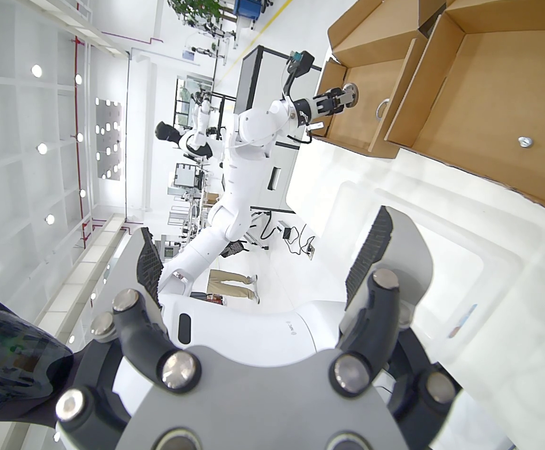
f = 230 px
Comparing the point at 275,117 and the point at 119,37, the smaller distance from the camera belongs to the point at 275,117.
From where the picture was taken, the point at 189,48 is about 4.61 meters away.
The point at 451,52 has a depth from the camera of 0.35 meters.
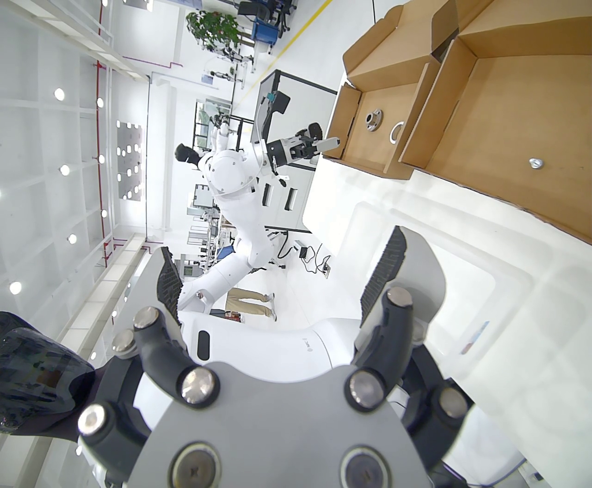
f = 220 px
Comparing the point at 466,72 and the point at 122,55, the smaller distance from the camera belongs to the point at 466,72.
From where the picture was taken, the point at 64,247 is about 4.11 meters away.
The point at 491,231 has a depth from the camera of 0.31 meters.
